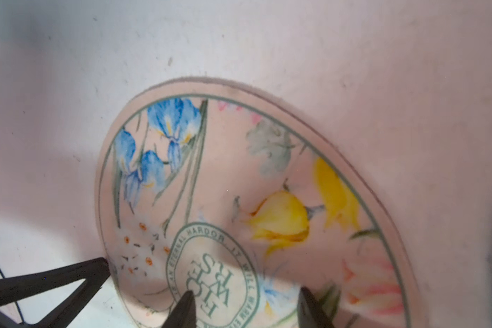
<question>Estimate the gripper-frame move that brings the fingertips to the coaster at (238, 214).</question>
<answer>0.6 cm left; 2.4 cm up; 2.3 cm forward</answer>
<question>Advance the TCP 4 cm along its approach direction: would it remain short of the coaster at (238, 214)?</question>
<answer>no</answer>
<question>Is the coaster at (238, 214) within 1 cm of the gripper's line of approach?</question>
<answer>no</answer>
